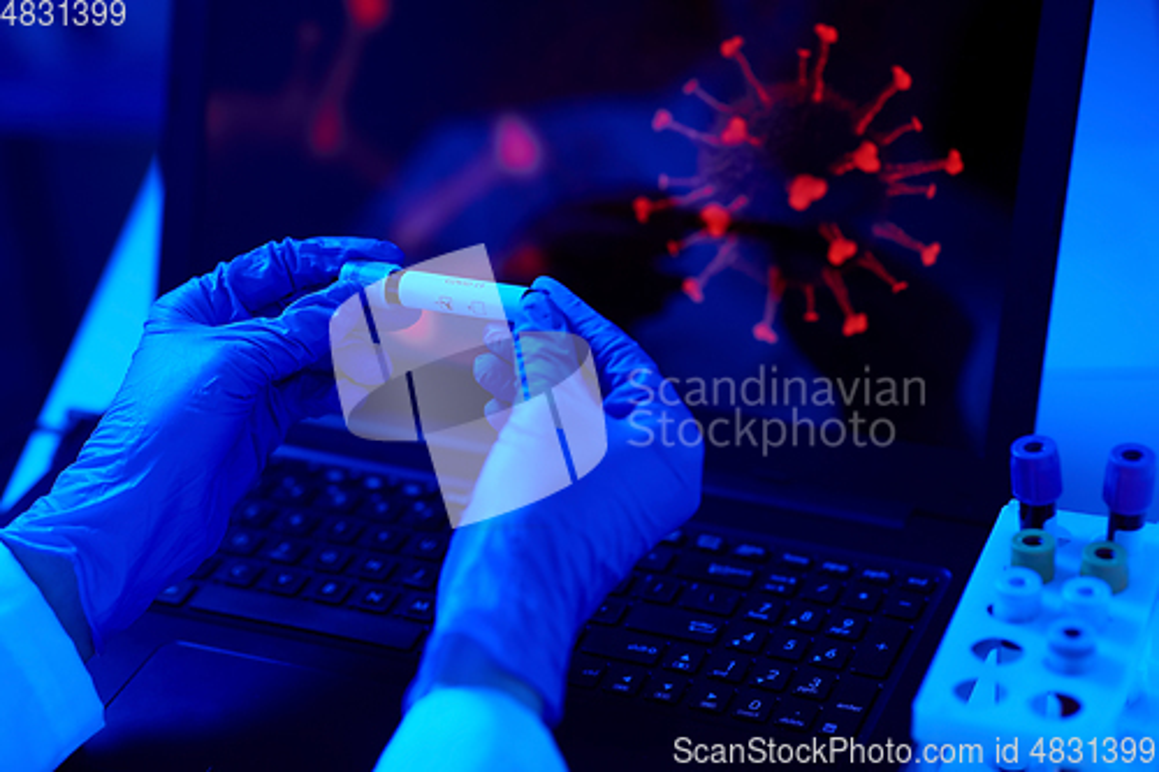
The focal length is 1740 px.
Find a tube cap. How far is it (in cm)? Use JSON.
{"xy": [1034, 469], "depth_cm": 67.5}
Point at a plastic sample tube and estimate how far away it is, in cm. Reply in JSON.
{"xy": [439, 290], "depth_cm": 77.5}
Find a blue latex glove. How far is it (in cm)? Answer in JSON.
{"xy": [566, 529], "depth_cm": 68.3}
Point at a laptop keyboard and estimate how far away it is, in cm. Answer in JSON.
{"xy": [638, 631], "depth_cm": 74.5}
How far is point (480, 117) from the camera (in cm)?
83.3
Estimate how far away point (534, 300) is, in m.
0.755
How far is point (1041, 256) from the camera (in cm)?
75.3
